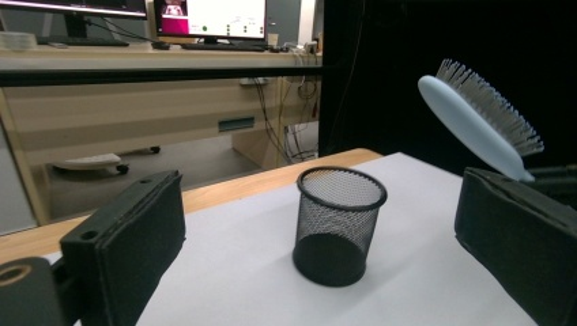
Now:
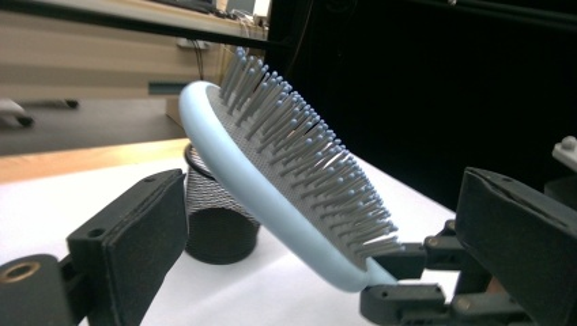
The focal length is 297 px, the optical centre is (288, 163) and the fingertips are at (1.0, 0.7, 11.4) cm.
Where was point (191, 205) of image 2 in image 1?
[301, 233]
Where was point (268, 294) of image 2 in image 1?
[391, 314]
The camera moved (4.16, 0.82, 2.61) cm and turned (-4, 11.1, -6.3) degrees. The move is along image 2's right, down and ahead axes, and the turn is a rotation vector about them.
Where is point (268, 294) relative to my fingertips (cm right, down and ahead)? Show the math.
Same point in image 1: (391, 314)
Lens distortion: small
With the camera's turn undone = (391, 314) rotated by (4, -11.1, 6.3) degrees = (313, 290)
Shift in x = 313 - 268 = 45 px
Pixels from centre = 313 - 288 = 25 px
Depth = (focal length * move right - pixels from centre * move ahead) / shift = (297 * 4.16 - 25 * 2.61) / 45 = (1235.52 - 65.25) / 45 = 1170.27 / 45 = 26.0 cm
Right of the camera = (x - centre x) * depth / focal length = (268 - 288) * 26.0 / 297 = -1.8 cm
Down from the camera = (y - centre y) * depth / focal length = (294 - 163) * 26.0 / 297 = 11.5 cm
From the fingertips = (right, down, depth) - fingertips = (-1.8, 11.5, 26.0) - (1.0, 0.7, 11.4) = (-2.8, 10.8, 14.6) cm
Is that point where the fingertips would close? no
